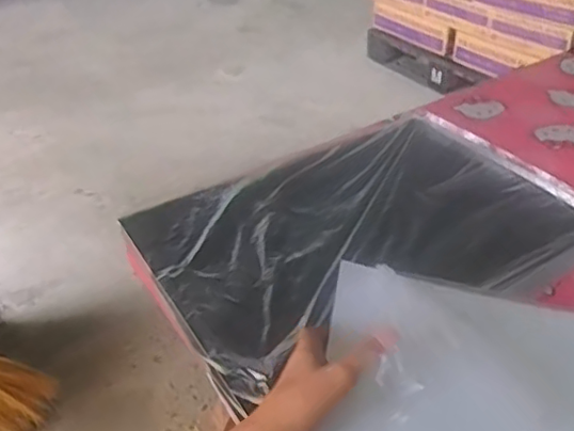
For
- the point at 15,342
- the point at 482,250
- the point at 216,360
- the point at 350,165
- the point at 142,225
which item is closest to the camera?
the point at 216,360

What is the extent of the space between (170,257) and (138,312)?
1.223 metres

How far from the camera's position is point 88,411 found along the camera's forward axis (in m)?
1.746

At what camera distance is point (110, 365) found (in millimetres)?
1825

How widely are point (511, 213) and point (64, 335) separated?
153.8 centimetres

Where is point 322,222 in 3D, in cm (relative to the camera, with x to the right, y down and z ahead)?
(4.6, 0.9, 81.7)

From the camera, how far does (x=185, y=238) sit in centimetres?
80.2

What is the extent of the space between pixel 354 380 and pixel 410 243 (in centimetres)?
32.4

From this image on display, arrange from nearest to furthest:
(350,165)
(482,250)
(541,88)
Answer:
1. (482,250)
2. (350,165)
3. (541,88)

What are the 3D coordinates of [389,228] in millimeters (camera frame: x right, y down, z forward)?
(130, 17, 797)

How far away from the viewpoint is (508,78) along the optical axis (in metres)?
1.184

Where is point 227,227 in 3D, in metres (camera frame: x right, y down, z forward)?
(-0.078, 0.016, 0.819)

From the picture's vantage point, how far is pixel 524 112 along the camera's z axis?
3.492 feet

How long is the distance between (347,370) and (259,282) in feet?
0.862

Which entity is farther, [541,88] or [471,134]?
[541,88]

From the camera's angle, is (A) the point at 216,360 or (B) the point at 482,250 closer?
(A) the point at 216,360

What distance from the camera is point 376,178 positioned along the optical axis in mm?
896

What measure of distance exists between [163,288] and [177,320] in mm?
64

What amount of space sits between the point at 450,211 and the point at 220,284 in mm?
313

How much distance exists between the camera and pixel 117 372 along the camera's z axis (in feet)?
5.925

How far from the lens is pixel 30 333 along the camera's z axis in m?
1.988

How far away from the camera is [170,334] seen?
1.858m

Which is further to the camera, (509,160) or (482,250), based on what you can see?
(509,160)
